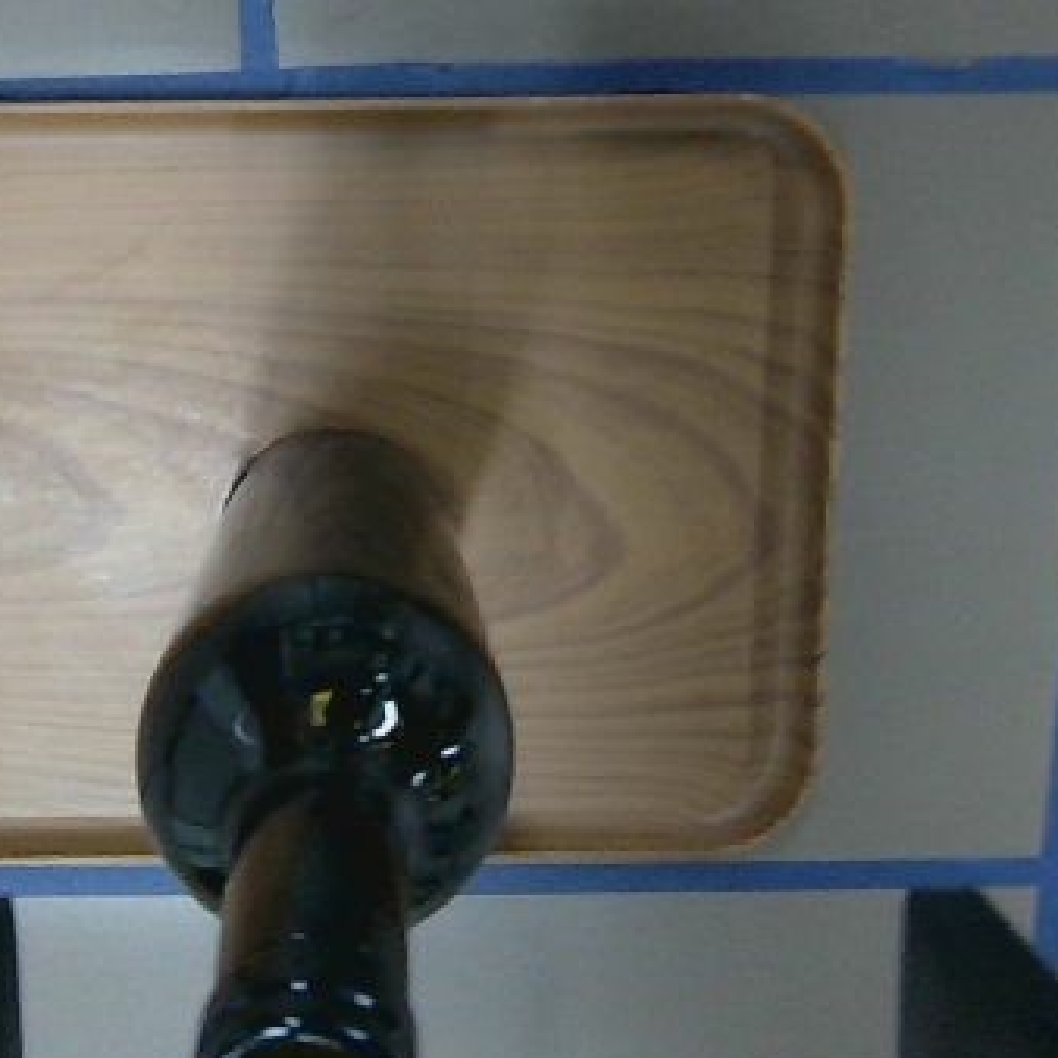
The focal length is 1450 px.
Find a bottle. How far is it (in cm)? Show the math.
Location: (323, 759)
Opposite edges: (142, 790), (508, 790)
Size in the image = 508 - 142 = 366 px
True size ≈ 6.9 cm
Depth = focal length · true size / size in the image = 1450 · 6.9 / 366 = 27.3 cm
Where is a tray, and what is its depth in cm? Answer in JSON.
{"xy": [26, 323], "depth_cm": 41.3}
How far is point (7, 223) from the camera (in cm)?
40.8
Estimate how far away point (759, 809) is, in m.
0.44
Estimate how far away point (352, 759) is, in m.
0.25
